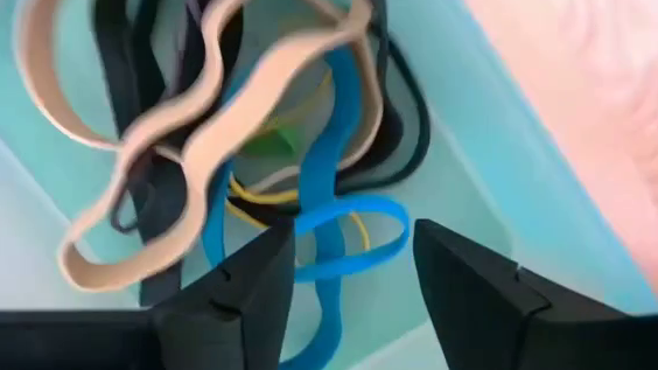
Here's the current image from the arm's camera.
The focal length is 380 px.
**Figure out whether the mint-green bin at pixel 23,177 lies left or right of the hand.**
left

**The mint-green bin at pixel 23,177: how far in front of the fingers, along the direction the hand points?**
7 cm

